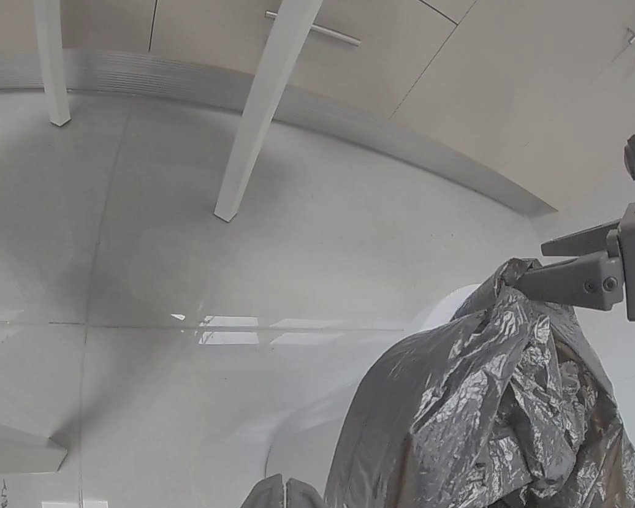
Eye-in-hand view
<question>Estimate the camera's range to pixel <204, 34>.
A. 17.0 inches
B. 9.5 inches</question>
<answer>A</answer>
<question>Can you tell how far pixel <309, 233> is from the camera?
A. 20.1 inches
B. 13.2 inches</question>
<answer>A</answer>
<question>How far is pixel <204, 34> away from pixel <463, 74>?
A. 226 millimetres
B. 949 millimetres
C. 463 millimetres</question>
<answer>C</answer>
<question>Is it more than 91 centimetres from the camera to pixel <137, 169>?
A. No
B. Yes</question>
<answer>A</answer>
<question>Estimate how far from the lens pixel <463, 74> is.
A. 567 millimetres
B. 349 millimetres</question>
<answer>A</answer>
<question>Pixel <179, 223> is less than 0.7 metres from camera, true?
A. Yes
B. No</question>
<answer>A</answer>
